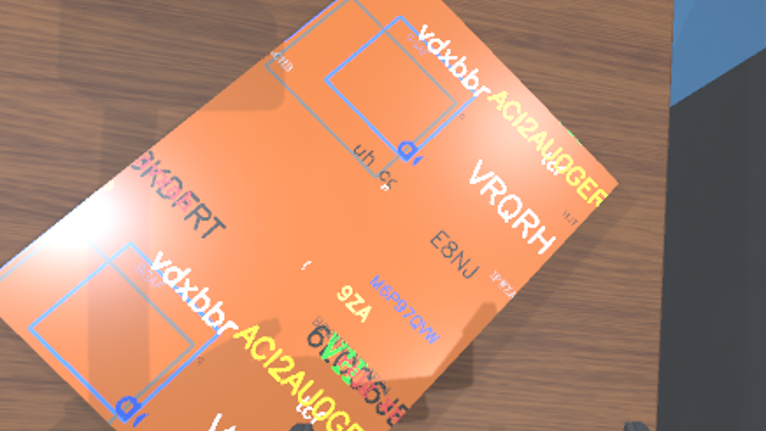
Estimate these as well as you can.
> Is the gripper lined up with the book to within 4.7cm? Write 1 for yes and 0 for no.
0
> How far to the left or right of where the gripper is pointing is the point at (4, 198) in cm?
18.3 left
> Would a 4cm advance of the TCP along its approach vector fall short of the book? Write 1 for yes and 0 for no.
1
> From the fingertips, how far forward (along the gripper axis) is the point at (4, 198) in cm?
9.5
